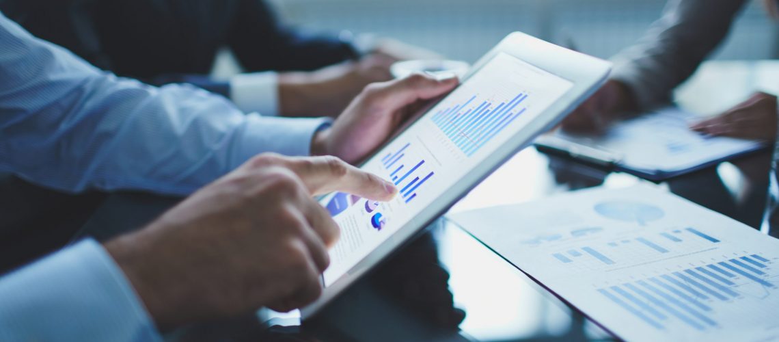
How long is the tablet at pixel (455, 150), in inches? Answer: 8.7 inches.
How much distance separates the camera from the tablet at pixel (455, 150), in inches? Answer: 15.0 inches.
